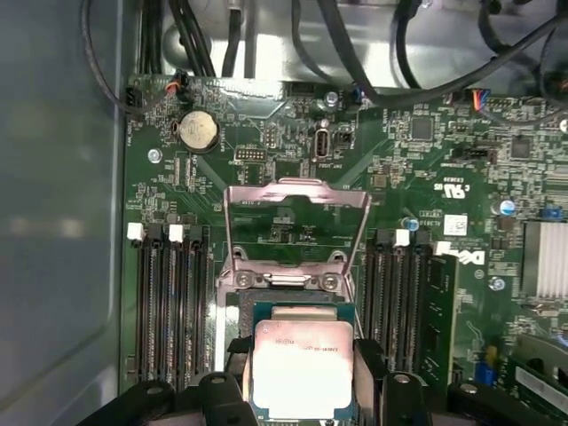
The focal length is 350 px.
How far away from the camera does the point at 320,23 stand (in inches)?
8.13

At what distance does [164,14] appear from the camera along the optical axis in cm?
20.5

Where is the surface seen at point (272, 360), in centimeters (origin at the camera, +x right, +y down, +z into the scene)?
(-0.5, 6.0, 14.7)

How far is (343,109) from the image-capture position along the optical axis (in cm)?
19.6

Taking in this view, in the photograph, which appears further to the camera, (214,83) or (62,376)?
(214,83)

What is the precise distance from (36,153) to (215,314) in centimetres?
11.5

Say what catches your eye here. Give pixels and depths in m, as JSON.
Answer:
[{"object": "round coin battery", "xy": [197, 130], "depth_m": 0.187}, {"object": "socket", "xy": [244, 312], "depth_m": 0.185}, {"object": "cpu", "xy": [303, 372], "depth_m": 0.147}]

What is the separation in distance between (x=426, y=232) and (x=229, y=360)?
12.0cm

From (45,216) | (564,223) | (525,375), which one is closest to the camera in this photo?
(45,216)

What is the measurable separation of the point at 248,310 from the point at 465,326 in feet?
0.416

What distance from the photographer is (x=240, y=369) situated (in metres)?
0.114

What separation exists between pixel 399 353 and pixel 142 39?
0.771ft

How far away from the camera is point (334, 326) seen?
0.148m

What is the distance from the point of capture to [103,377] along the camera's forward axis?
0.601 ft

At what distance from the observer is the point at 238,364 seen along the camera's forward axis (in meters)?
0.120

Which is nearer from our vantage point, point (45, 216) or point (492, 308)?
point (45, 216)

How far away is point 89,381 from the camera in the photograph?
168 millimetres

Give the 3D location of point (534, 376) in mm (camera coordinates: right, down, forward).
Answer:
(118, 75, 163)
